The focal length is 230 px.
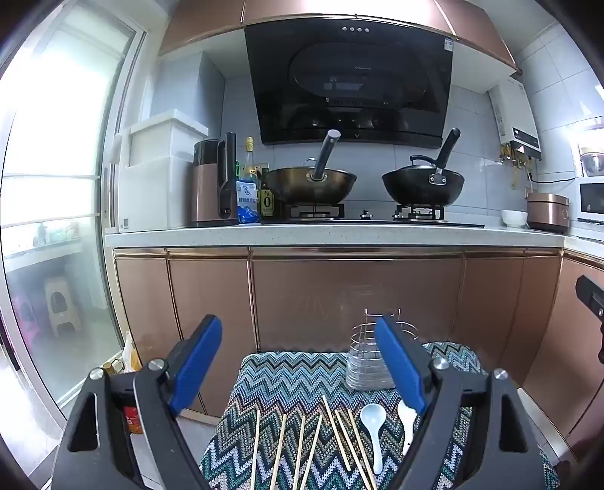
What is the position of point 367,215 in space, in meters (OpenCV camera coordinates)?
(0.204, -0.116, 0.670)

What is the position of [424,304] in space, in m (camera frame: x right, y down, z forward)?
(0.338, 0.136, 0.549)

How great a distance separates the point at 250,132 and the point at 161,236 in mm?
773

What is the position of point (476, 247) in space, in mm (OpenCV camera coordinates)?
(488, -16, 504)

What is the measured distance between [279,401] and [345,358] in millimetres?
220

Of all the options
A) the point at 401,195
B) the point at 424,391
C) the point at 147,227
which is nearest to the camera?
the point at 424,391

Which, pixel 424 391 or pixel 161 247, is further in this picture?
pixel 161 247

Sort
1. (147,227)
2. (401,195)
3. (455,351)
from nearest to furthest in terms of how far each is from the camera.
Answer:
(455,351), (147,227), (401,195)

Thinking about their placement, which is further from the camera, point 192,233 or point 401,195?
point 401,195

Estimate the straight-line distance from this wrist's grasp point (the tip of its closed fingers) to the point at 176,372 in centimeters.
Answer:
7.6

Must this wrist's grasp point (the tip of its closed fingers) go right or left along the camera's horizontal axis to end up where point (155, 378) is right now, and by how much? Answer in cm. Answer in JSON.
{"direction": "left", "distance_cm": 5.2}

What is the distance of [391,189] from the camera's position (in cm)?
77.2

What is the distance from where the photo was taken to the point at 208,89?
84.2 centimetres

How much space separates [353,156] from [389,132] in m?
0.218

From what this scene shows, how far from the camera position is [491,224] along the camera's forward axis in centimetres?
100.6

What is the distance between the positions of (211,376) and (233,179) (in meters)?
0.630

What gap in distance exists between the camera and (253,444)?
295 millimetres

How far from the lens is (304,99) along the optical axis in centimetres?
84.4

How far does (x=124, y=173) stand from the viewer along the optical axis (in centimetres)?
56.8

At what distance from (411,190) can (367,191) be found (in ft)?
1.270

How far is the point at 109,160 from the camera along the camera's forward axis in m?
0.574

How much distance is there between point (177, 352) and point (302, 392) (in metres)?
0.442

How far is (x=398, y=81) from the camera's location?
656 millimetres

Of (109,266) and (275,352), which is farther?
(109,266)

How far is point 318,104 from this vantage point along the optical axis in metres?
0.863

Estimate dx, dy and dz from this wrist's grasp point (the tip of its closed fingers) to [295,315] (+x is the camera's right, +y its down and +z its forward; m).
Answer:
(-0.010, 0.125, 0.457)

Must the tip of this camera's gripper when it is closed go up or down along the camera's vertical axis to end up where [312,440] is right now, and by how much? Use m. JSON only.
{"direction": "down", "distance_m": 0.290}
